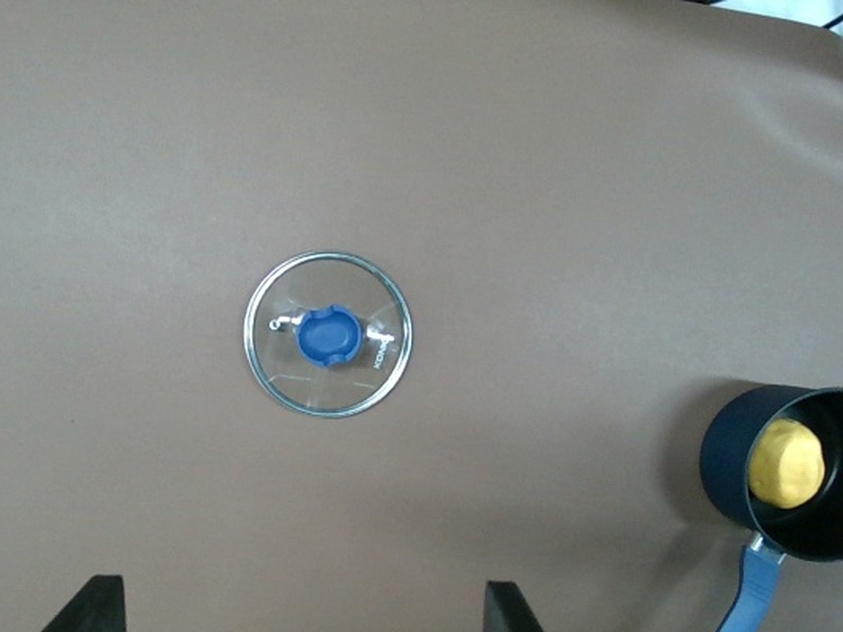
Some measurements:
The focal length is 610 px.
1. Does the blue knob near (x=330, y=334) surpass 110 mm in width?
No
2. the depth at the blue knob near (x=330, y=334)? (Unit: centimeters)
58.7
